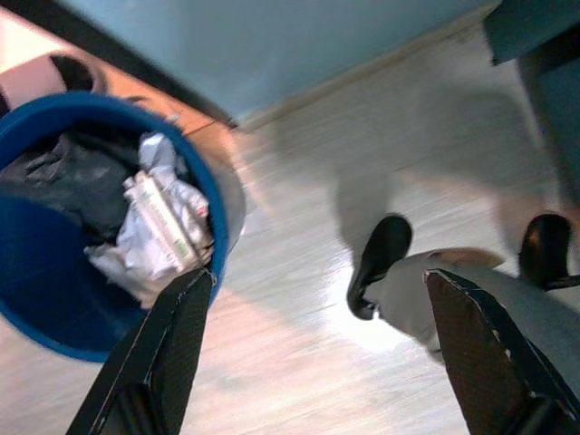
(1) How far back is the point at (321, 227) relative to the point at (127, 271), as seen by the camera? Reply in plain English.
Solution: The point at (321, 227) is farther by 10.0 centimeters.
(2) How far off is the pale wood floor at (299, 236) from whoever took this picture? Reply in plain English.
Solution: 64.6 centimeters.
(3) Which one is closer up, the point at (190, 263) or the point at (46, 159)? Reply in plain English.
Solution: The point at (46, 159) is the nearer one.
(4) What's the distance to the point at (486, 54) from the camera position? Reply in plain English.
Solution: It's 60.4 centimeters away.
